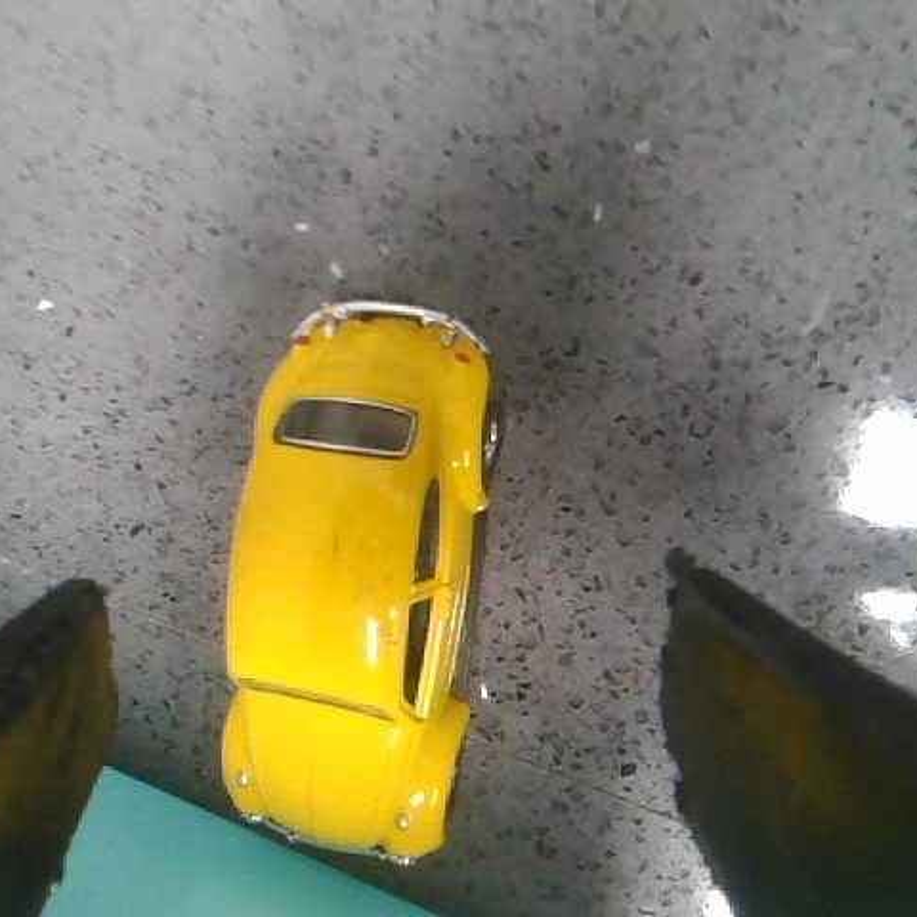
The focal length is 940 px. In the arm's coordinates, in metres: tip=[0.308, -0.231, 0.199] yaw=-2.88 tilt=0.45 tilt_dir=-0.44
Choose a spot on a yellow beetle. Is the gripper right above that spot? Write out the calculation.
Yellow beetle: at (363, 507)
Spot straight below the gripper: (469, 596)
Offset right in the image ≈ -0.015 m
Offset up in the image ≈ 0.017 m
Image right, in the arm's axes = (cos(yaw), sin(yaw)) = (cos(-2.88), sin(-2.88)) = (-0.966, -0.259)
Image up, in the arm's axes = (-sin(yaw), cos(yaw)) = (0.259, -0.966)
Move = offset right · image right + offset up · image up = -0.015 · (-0.966, -0.259) + 0.017 · (0.259, -0.966) = (0.019, -0.013) m
Target = tip + move = (0.308, -0.231) + (0.019, -0.013) = (0.327, -0.244) m
Distance to move = √(0.019² + (-0.013)²) = 0.023 m
Lined up (within 0.02 m)? 0.023 ≥ 0.02, so no
